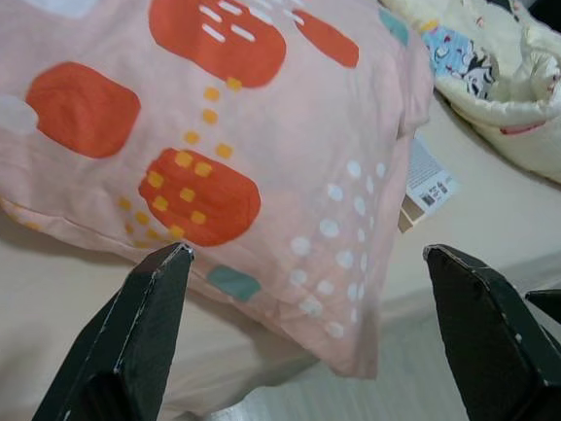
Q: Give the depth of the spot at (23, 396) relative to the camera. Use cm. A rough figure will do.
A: Looking through the camera, the spot at (23, 396) is about 29 cm away.
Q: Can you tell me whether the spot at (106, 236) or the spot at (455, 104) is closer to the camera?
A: In the comparison between the spot at (106, 236) and the spot at (455, 104), the closer to the camera is the spot at (106, 236).
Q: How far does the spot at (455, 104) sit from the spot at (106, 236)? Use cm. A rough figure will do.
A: The spot at (106, 236) and the spot at (455, 104) sit about 63 cm from each other.
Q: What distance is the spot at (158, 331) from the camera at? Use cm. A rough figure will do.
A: The image puts the spot at (158, 331) at a depth of 9 cm.
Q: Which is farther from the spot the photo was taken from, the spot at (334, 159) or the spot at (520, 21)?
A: When the spot at (334, 159) and the spot at (520, 21) are compared by camera distance, the farther is the spot at (520, 21).
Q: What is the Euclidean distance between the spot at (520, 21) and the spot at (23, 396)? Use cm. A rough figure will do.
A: The spot at (520, 21) and the spot at (23, 396) sit about 116 cm from each other.
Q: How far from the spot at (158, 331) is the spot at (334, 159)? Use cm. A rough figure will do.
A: The direct distance between the spot at (334, 159) and the spot at (158, 331) works out to 22 cm.
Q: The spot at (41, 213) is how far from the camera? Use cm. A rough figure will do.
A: In camera coordinates, the spot at (41, 213) has a depth of 27 cm.
